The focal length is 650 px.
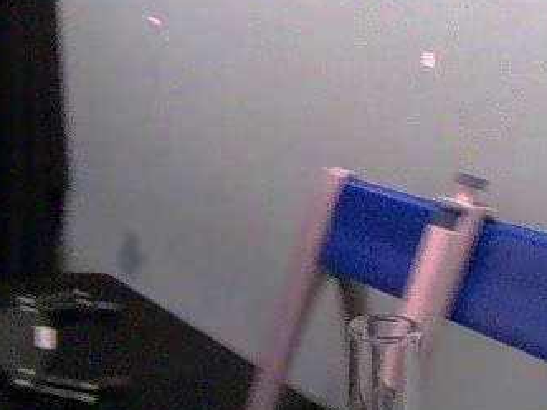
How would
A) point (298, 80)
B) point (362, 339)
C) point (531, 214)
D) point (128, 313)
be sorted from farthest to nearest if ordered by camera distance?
point (128, 313) → point (298, 80) → point (531, 214) → point (362, 339)

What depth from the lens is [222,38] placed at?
754mm

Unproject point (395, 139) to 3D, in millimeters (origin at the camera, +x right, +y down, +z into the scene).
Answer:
(109, -58, 576)

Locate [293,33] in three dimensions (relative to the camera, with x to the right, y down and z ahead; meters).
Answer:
(0.021, -0.171, 0.665)

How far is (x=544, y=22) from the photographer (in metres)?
0.46

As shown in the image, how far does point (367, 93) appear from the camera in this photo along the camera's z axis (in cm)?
59.6

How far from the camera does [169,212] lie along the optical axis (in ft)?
2.87

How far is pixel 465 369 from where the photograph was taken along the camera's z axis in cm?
53.1

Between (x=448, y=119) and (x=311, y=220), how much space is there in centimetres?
14.9

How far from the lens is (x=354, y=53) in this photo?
604 millimetres

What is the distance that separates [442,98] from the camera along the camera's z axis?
533 mm

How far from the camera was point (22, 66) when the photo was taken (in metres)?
1.03

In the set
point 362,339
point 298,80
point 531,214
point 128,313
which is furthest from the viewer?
point 128,313

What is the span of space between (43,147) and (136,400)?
1.771 feet

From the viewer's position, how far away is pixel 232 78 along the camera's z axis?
0.75 m

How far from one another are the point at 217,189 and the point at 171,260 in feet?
0.49

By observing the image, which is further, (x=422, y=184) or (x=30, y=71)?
(x=30, y=71)

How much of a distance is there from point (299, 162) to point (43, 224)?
0.58 metres

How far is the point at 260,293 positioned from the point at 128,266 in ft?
0.99

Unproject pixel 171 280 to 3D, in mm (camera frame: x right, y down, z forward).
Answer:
(-135, 102, 889)

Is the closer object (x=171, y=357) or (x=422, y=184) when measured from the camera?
(x=422, y=184)

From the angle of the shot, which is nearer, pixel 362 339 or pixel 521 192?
pixel 362 339

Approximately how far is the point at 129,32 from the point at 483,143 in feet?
1.84
